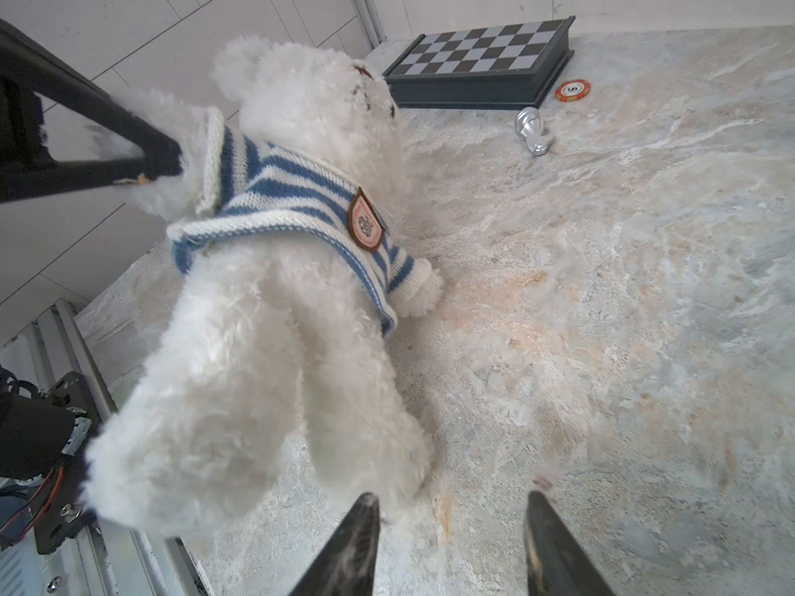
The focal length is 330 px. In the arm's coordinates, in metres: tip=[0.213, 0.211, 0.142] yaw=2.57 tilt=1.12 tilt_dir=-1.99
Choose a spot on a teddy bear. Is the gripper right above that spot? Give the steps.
Teddy bear: at (300, 282)
Where the gripper would land: (506, 547)
Error right in the picture ≈ -0.077 m
Error up in the picture ≈ 0.105 m
Picture right, in the arm's axes = (cos(yaw), sin(yaw)) = (cos(2.57), sin(2.57)) = (-0.841, 0.541)
Picture up, in the arm's axes = (-sin(yaw), cos(yaw)) = (-0.541, -0.841)
Move = error right * picture right + error up * picture up = -0.077 * (-0.841, 0.541) + 0.105 * (-0.541, -0.841) = (0.008, -0.130) m
New position = tip + move = (0.213, 0.211) + (0.008, -0.130) = (0.221, 0.081) m
Length of the move = sqrt(0.008^2 + (-0.130)^2) = 0.130 m
Lined up (within 0.02 m)? 0.130 >= 0.02, so no
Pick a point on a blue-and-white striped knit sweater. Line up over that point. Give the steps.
Blue-and-white striped knit sweater: at (274, 191)
Where the gripper would land: (506, 547)
Error right in the picture ≈ -0.084 m
Error up in the picture ≈ 0.142 m
Picture right, in the arm's axes = (cos(yaw), sin(yaw)) = (cos(2.57), sin(2.57)) = (-0.841, 0.541)
Picture up, in the arm's axes = (-sin(yaw), cos(yaw)) = (-0.541, -0.841)
Move = error right * picture right + error up * picture up = -0.084 * (-0.841, 0.541) + 0.142 * (-0.541, -0.841) = (-0.006, -0.165) m
New position = tip + move = (0.213, 0.211) + (-0.006, -0.165) = (0.207, 0.046) m
Length of the move = sqrt((-0.006)^2 + (-0.165)^2) = 0.165 m
Lined up to begin with (within 0.02 m)? 0.165 >= 0.02, so no
